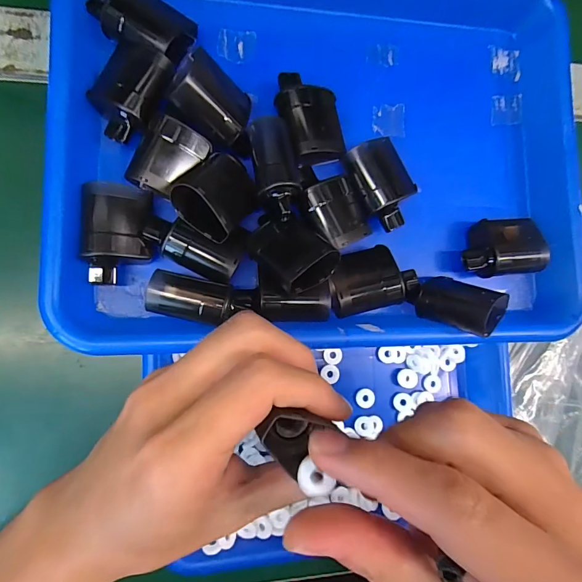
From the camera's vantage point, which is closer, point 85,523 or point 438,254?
point 85,523

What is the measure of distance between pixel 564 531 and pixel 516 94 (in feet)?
0.949

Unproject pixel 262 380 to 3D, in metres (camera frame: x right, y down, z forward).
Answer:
(-0.010, 0.030, 0.127)

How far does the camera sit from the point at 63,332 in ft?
0.634

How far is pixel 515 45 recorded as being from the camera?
10.96 inches

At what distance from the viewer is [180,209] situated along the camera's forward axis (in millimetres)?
209

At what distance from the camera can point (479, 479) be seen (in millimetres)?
114

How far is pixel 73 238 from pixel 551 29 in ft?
1.119

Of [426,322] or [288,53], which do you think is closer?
[426,322]

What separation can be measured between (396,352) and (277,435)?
0.164m

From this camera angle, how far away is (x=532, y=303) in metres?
0.265

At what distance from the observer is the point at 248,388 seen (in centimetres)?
12.5

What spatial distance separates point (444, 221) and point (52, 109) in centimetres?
24.8

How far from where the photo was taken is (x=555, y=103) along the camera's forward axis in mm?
260

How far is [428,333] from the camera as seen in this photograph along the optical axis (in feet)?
0.751

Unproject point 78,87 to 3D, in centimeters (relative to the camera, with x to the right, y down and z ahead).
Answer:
(-12.1, -11.6, 21.4)

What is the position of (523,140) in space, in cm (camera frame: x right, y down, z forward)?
(16.9, -11.0, 27.4)

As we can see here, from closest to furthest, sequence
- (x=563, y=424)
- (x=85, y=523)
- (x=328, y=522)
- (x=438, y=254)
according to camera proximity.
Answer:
(x=328, y=522), (x=85, y=523), (x=438, y=254), (x=563, y=424)

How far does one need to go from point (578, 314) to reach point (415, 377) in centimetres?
11.1

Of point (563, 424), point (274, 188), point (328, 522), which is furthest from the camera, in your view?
point (563, 424)

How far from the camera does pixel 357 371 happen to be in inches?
10.82

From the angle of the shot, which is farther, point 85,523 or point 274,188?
point 274,188

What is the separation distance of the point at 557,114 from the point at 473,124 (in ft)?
0.174
